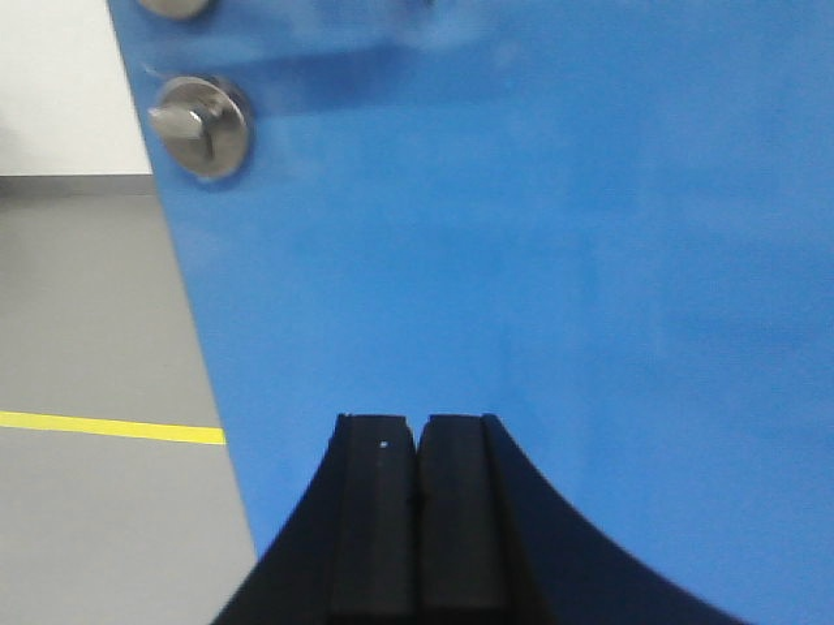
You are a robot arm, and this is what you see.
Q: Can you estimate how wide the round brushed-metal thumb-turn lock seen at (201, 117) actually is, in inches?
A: 1.8 inches
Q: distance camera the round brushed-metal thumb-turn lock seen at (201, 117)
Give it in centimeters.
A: 32.0 centimeters
